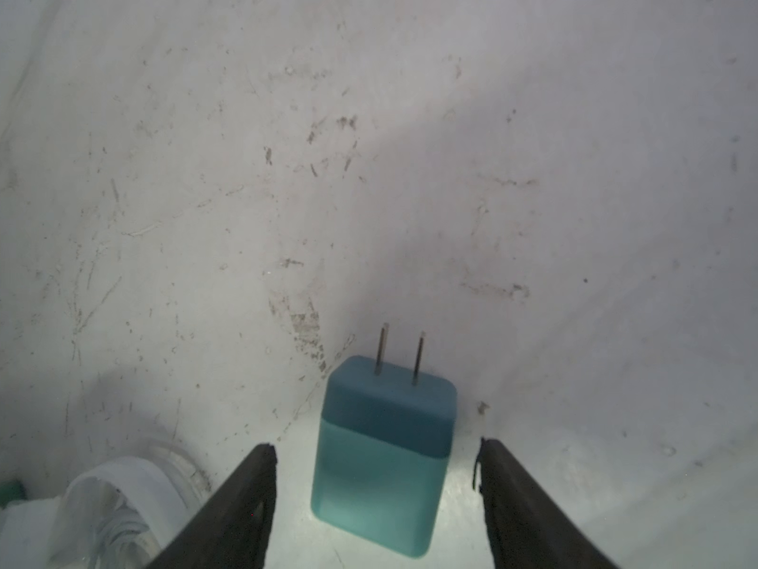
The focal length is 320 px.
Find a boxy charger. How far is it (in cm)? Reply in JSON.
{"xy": [383, 463], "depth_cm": 9.6}
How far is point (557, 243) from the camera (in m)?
0.11
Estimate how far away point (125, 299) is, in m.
0.15
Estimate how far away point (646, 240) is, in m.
0.10
